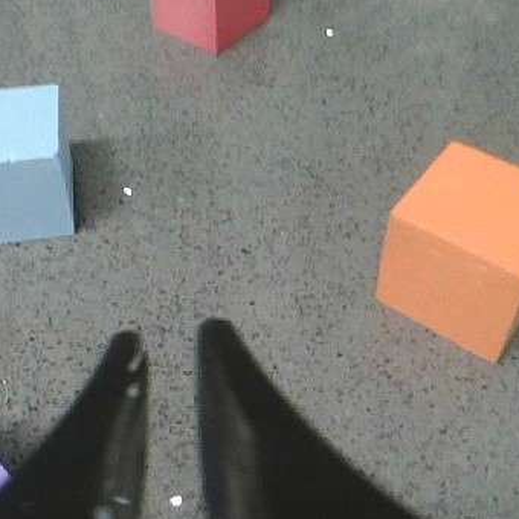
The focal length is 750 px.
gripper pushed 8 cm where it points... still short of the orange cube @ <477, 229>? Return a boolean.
True
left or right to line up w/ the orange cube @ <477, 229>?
Relative to my fingers, the orange cube @ <477, 229> is on my right.
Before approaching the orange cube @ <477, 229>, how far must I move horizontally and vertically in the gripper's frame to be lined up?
Aligning the claw with the orange cube @ <477, 229> in the gripper's own frame takes 12.5 cm to the right and 6.0 cm down.
